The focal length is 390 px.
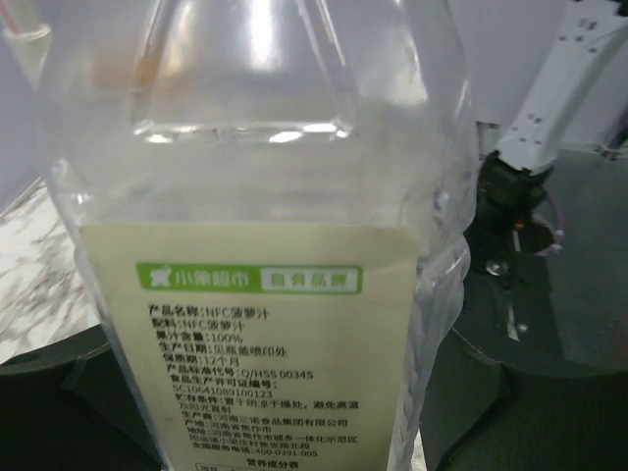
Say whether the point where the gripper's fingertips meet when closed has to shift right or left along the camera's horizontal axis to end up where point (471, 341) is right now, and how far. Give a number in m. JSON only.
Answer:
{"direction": "right", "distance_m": 0.041}

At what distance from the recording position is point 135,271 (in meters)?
0.061

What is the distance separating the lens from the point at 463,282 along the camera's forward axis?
22.04 inches

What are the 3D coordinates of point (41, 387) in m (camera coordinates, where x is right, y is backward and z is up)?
(-0.044, -0.061, -0.023)

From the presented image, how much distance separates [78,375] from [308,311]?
0.045 m

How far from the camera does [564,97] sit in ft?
1.375

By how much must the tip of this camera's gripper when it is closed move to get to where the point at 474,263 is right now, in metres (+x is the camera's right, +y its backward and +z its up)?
(0.245, -0.432, -0.016)

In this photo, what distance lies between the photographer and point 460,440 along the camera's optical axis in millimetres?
83

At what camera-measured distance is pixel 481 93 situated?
0.776m

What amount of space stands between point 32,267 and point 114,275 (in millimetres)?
626

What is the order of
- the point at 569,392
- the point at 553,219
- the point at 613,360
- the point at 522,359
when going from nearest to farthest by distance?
the point at 569,392
the point at 522,359
the point at 613,360
the point at 553,219

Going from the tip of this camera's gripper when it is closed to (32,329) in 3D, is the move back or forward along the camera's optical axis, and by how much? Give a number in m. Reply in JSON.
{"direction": "forward", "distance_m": 0.343}

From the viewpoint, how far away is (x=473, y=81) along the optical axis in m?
0.760

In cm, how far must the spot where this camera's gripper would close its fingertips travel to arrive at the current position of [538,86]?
43.2

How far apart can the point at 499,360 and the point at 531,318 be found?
526 mm

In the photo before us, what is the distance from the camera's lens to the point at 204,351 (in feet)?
0.221

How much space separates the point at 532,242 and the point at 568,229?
0.081 meters

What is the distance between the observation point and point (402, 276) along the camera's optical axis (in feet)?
0.202

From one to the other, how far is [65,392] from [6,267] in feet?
2.089

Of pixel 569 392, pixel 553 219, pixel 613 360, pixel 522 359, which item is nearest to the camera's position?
pixel 569 392

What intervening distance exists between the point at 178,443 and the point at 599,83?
0.888m

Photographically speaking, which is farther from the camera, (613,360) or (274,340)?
(613,360)

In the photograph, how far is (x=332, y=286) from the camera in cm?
6.1

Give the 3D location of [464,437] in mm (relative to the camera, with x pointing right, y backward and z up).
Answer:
(31, -81, -42)

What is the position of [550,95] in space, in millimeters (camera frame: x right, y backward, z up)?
(263, -428, 163)

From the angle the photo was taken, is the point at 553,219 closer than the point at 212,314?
No
